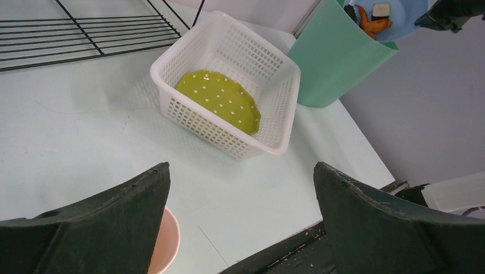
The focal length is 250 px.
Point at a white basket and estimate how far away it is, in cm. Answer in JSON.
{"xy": [221, 48], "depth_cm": 65.0}
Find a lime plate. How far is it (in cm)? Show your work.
Pixel: (206, 85)
Endpoints: (186, 74), (260, 119)
Apparent size = sqrt((260 - 186)^2 + (119 - 74)^2) = 87 px
True size ≈ 19.2 cm
Depth = focal length * true size / apparent size = 250 * 19.2 / 87 = 55.2 cm
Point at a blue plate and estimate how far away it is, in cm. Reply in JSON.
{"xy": [403, 17], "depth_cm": 62.0}
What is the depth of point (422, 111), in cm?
76.0
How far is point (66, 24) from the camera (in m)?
0.471
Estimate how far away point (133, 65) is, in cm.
50.2
